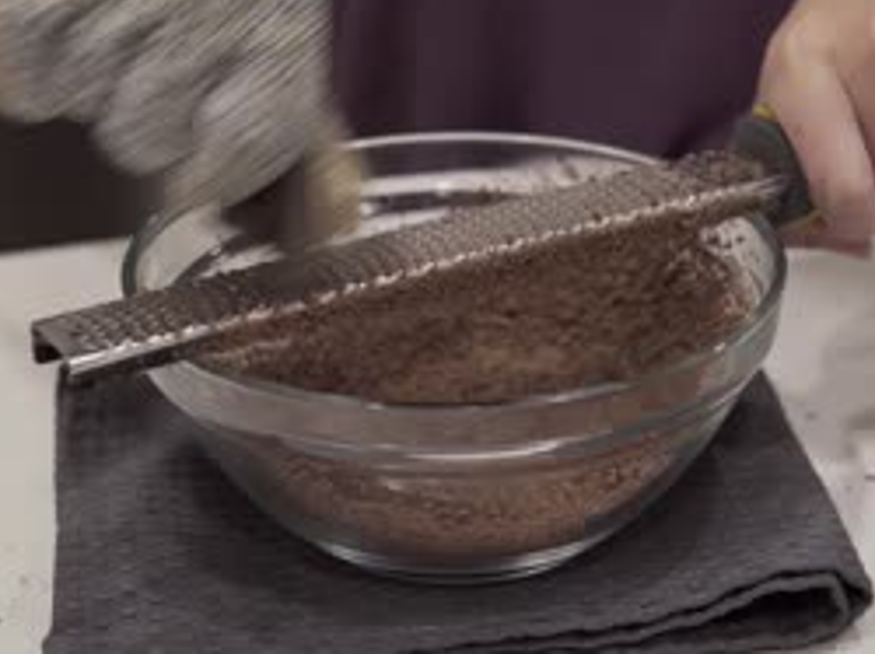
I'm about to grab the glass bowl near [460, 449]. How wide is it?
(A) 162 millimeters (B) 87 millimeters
(A)
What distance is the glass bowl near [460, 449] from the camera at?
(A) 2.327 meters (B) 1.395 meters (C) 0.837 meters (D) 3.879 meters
(C)
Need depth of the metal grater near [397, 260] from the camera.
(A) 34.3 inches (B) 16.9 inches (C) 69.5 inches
(A)
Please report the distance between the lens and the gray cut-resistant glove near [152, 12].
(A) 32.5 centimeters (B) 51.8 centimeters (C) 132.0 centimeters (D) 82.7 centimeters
(D)
